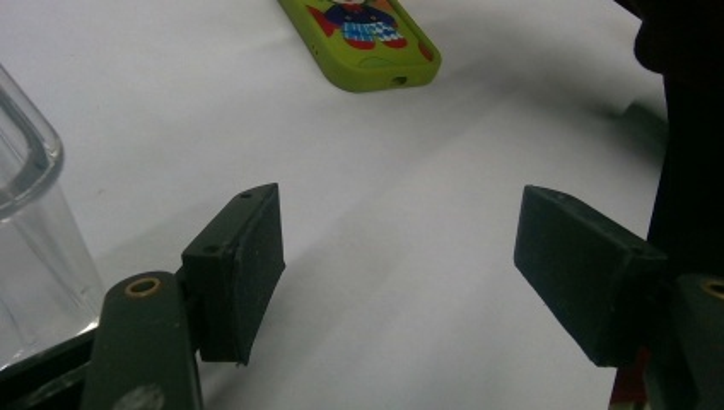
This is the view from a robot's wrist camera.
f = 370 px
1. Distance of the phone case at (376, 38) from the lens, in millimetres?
approx. 212 mm
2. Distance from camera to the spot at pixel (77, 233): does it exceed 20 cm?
no
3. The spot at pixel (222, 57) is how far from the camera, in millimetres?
approx. 176 mm
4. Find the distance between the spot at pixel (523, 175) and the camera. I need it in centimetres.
approx. 21.0 cm
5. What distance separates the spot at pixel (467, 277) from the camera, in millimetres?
approx. 158 mm
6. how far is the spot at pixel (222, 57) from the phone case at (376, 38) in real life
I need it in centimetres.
approx. 8.6 cm
